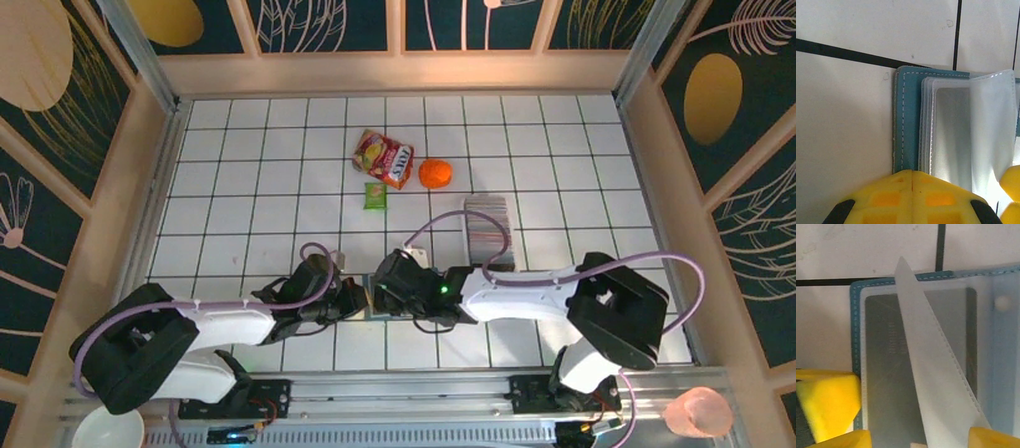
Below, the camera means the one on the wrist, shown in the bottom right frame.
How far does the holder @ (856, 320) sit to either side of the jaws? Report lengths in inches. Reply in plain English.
Measured sideways from the fingers, the position of the holder @ (856, 320) is 1.3 inches to the left.
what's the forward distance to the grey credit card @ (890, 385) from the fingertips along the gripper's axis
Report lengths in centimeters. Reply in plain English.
To be level with the grey credit card @ (890, 385), the gripper must still advance 3.2 centimeters.
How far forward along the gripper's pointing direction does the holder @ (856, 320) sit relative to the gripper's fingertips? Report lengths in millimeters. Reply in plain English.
The axial distance from the jaws to the holder @ (856, 320) is 63 millimeters.
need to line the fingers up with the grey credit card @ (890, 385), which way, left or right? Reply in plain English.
Relative to the gripper, the grey credit card @ (890, 385) is on the left.
